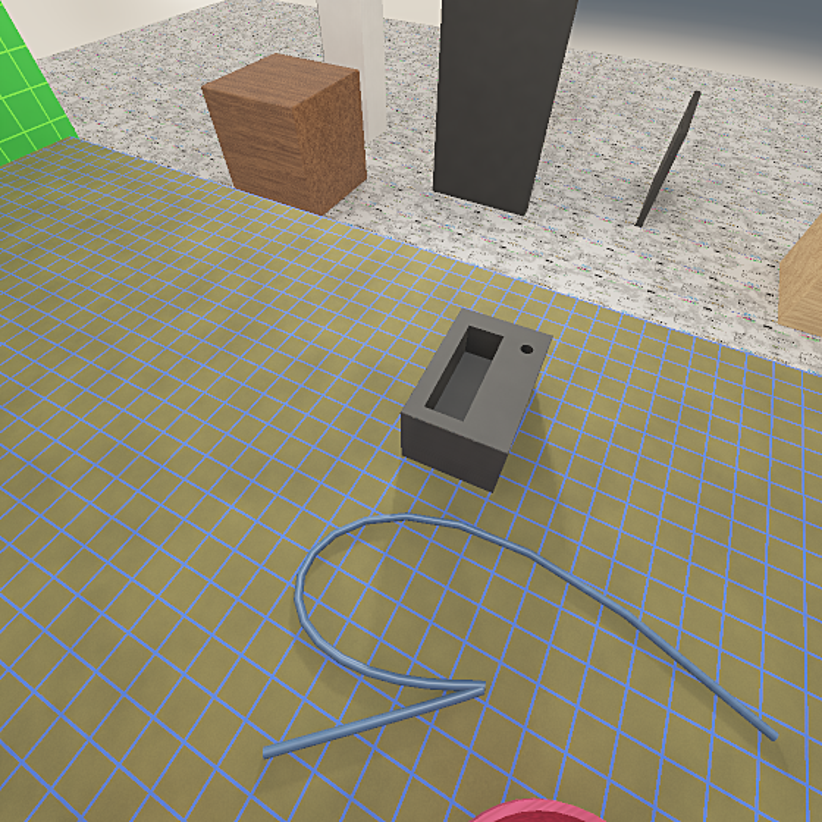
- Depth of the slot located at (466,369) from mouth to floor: 1.2 in
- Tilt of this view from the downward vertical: 35°
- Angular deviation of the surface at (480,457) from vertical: 0°
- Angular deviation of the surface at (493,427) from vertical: 90°
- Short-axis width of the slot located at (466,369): 1.2 in
